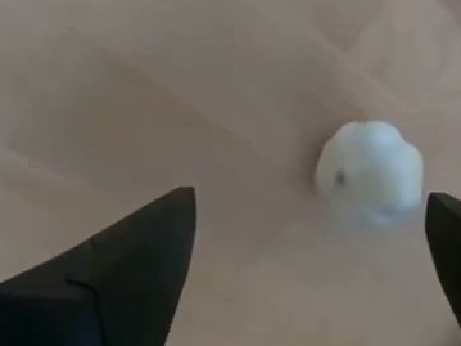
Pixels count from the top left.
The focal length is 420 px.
Question: If the camera panned left, would the white garlic bulb at x=369, y=173's distance from the centre of the view grow?
A) no
B) yes
Answer: B

Question: Which side, right or left, should the arm veer to avoid clipping the white garlic bulb at x=369, y=173?
A) left
B) right
Answer: A

